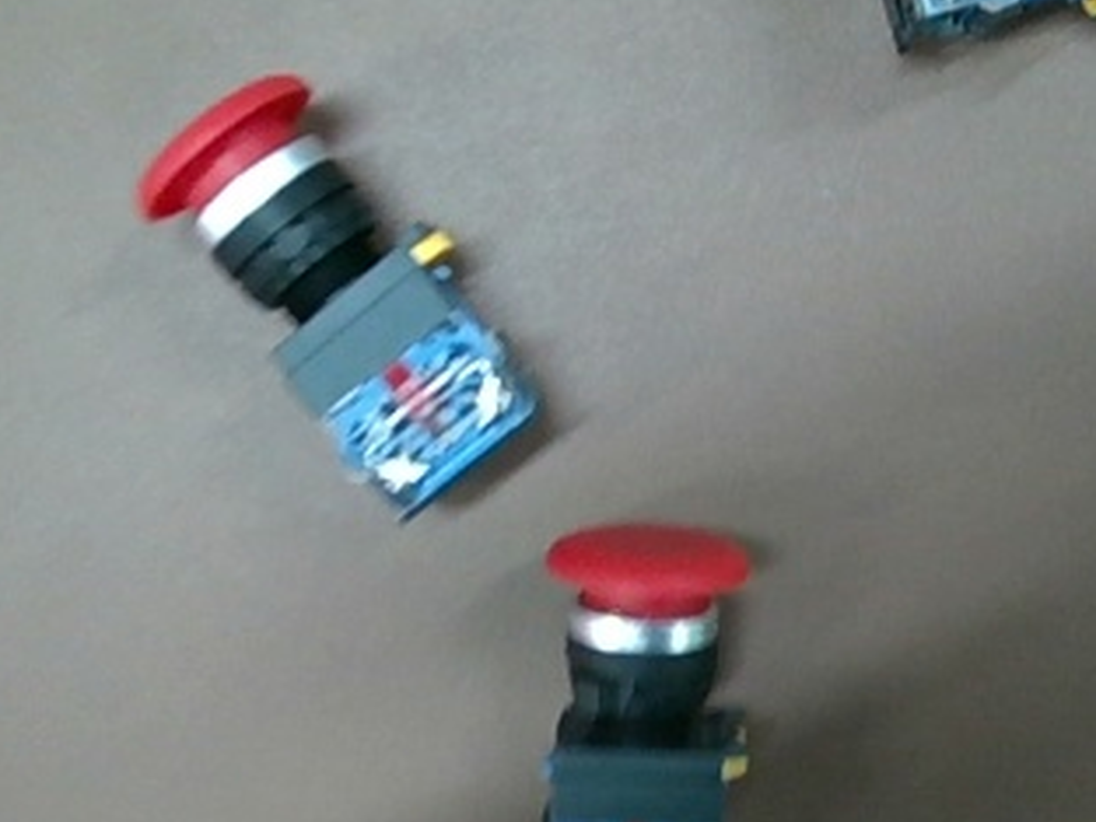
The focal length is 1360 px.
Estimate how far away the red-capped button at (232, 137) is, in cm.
24.1
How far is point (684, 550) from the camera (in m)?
0.256
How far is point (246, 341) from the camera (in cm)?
27.0
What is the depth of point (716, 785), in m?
0.256
